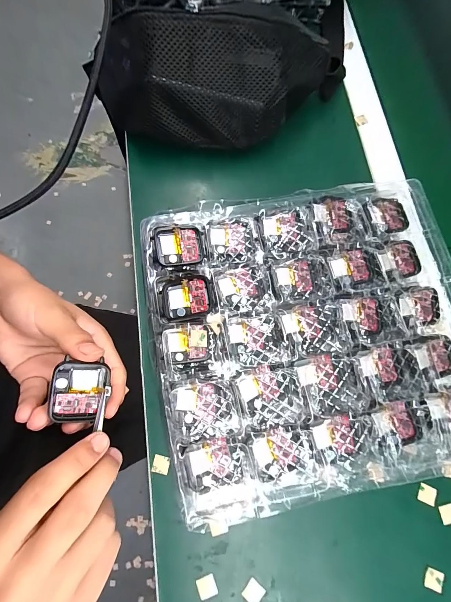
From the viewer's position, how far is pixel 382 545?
10.91 inches

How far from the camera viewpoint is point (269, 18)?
0.998 ft

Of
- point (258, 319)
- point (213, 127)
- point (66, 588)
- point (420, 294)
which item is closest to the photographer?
point (66, 588)

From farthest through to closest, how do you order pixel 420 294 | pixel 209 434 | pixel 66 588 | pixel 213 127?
1. pixel 213 127
2. pixel 420 294
3. pixel 209 434
4. pixel 66 588

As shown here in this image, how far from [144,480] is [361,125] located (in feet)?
3.445

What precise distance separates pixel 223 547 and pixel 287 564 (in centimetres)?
5.8

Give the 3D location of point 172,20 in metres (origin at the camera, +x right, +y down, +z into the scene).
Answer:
(-0.052, -0.264, 0.279)

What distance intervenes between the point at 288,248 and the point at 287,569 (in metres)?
0.290

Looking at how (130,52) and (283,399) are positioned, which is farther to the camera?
(130,52)

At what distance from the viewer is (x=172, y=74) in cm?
29.4

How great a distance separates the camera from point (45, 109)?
1.166m

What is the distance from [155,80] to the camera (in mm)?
293

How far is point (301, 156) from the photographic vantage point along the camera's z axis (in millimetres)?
370

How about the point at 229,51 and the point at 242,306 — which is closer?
the point at 242,306

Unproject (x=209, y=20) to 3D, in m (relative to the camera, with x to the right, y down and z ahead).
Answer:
(-0.018, -0.271, 0.290)

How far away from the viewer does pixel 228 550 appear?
10.15 inches

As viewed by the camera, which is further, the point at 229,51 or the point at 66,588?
the point at 229,51

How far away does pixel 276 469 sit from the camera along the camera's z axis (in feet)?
0.776

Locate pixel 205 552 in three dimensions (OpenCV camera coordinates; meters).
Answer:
(-0.020, 0.224, 0.255)

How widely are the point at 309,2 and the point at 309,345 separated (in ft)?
1.527

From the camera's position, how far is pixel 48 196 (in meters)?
1.061

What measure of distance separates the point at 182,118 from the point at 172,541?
42.1 centimetres

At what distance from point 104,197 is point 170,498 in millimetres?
1101
